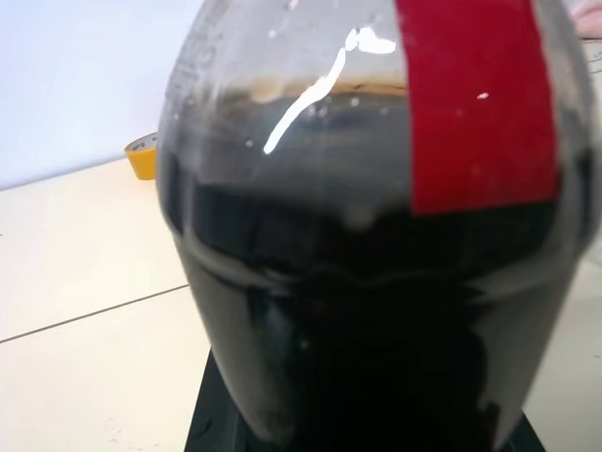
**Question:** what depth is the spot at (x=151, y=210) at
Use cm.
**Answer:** about 35cm

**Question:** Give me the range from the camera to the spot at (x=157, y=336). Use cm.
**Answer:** about 21cm

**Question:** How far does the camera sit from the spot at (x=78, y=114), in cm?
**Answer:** about 50cm

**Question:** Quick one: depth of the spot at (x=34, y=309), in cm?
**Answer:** about 25cm

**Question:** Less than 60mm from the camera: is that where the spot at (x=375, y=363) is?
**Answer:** no

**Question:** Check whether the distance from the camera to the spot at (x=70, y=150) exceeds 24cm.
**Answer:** yes

